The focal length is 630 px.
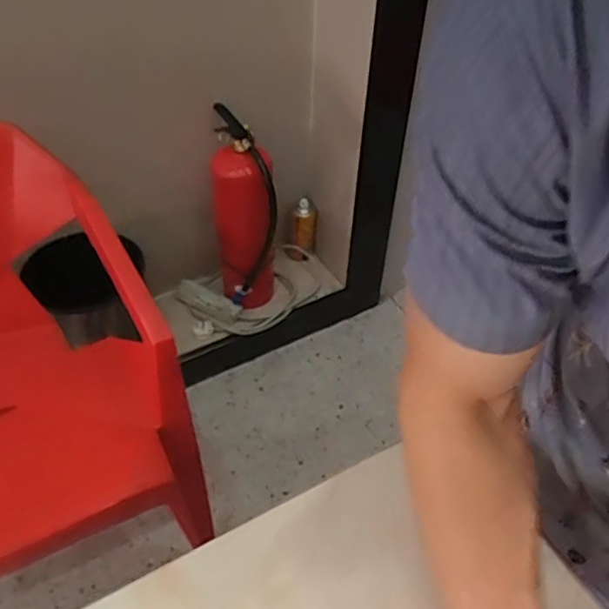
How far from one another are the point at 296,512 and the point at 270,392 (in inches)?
40.79

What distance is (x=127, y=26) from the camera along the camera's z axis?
97.1cm

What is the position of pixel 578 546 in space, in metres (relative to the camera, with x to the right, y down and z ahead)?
(0.274, 0.242, 0.625)

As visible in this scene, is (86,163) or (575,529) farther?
(86,163)

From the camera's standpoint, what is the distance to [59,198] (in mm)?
1024

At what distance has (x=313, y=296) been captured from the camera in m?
1.63

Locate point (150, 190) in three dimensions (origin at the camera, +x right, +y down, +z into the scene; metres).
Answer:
(-0.346, -0.255, 1.404)

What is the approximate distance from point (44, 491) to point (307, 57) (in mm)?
1058

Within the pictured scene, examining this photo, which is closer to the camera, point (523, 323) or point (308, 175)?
point (523, 323)

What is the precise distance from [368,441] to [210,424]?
0.37 m

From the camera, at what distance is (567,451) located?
1.918 ft

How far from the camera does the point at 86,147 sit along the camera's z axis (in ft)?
3.63

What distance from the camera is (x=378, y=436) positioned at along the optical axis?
1.47 m

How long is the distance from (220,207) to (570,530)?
0.96 meters

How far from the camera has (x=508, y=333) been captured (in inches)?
13.22

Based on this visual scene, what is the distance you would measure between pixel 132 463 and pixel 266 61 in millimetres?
883

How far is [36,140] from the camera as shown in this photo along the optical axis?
37.83 inches

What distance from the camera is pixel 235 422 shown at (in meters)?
1.49

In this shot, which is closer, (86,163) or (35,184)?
(35,184)

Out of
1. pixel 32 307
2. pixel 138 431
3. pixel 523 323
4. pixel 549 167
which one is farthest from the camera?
pixel 32 307

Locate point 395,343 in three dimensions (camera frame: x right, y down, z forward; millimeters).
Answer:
(239, 102, 1642)

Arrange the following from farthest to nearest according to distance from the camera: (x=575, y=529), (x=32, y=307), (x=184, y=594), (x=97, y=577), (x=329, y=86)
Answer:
(x=329, y=86)
(x=97, y=577)
(x=32, y=307)
(x=575, y=529)
(x=184, y=594)

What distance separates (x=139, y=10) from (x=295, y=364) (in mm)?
927
